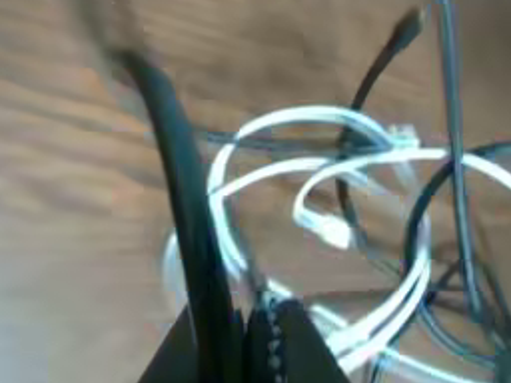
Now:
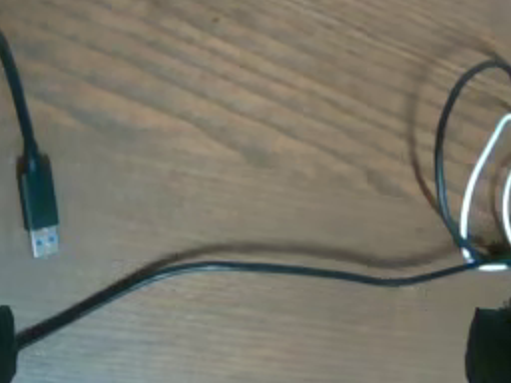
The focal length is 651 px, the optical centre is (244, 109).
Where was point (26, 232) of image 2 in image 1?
out of view
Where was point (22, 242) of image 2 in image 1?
out of view
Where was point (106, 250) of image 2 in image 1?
out of view
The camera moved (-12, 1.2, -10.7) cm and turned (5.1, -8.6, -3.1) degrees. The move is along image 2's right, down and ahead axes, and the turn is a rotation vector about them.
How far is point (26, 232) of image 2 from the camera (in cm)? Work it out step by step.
Match in image 1: out of view, so can't triangulate
Depth by eye ≈ 29.8 cm
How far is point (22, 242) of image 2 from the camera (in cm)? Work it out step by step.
Match in image 1: out of view, so can't triangulate
Depth by eye ≈ 29.7 cm
